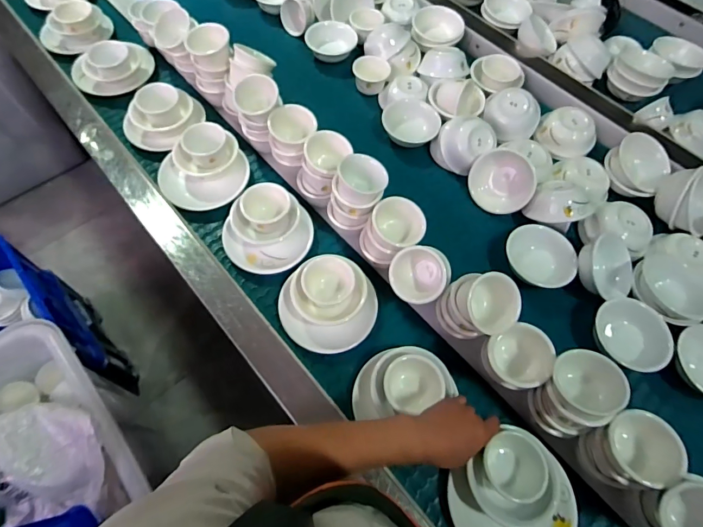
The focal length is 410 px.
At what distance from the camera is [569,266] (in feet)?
2.198

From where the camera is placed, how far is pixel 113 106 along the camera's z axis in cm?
80.9

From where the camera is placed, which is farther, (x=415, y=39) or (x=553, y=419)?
(x=415, y=39)

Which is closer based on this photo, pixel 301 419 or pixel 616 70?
pixel 301 419

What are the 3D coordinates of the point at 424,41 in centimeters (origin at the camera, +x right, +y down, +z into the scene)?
(15.6, -47.8, 85.9)

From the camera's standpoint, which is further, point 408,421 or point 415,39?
point 415,39

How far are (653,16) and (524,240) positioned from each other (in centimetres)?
75.7

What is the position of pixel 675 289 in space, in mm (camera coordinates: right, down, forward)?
(517, 40, 662)

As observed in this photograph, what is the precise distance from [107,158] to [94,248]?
3.224 ft

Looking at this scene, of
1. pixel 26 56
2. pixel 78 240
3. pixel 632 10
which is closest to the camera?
pixel 26 56

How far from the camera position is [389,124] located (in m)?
0.792

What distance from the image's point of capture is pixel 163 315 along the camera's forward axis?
1.422 meters

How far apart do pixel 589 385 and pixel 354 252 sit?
0.378m

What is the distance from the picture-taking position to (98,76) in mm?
776

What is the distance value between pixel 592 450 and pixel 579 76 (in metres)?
0.747

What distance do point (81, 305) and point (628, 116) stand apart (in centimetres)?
151.7

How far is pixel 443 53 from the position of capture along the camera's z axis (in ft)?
2.768

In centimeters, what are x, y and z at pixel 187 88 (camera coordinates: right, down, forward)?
(-34.1, -36.3, 82.0)

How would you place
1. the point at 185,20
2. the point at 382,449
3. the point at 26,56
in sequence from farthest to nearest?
the point at 26,56, the point at 185,20, the point at 382,449

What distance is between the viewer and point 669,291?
2.178ft

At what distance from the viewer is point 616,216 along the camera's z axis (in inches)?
27.19

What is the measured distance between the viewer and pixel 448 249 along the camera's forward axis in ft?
2.511

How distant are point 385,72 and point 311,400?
647mm
